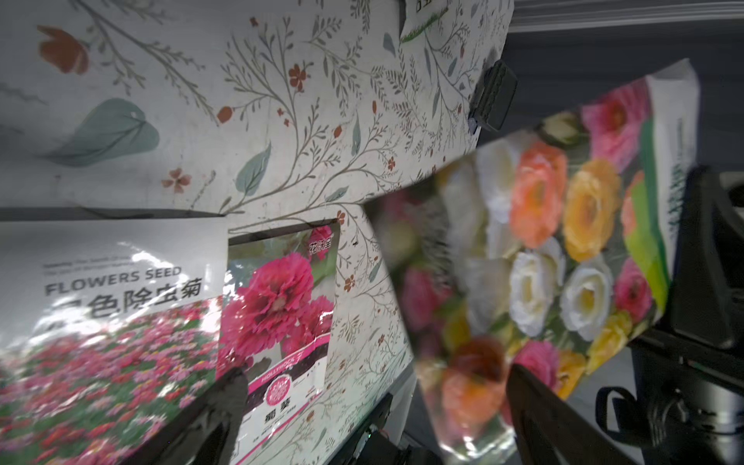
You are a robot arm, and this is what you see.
- camera depth of the packet near 543,248 (inches): 3.6
- the packet near 543,248 left/right from fingers (inches; use signs: + is right): 2.4
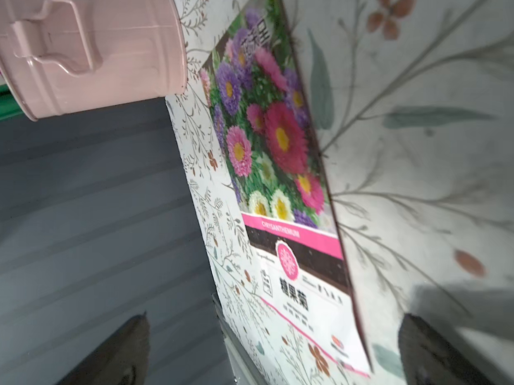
- camera depth of the packet near 281,169 (inches): 5.8
